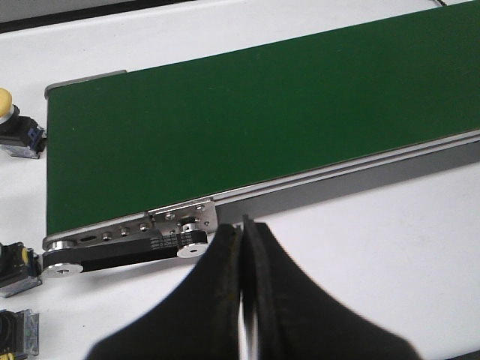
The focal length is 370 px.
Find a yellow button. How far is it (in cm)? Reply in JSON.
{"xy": [5, 97], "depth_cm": 34.2}
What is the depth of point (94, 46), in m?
0.482
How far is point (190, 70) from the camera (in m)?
0.359
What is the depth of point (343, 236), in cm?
34.4
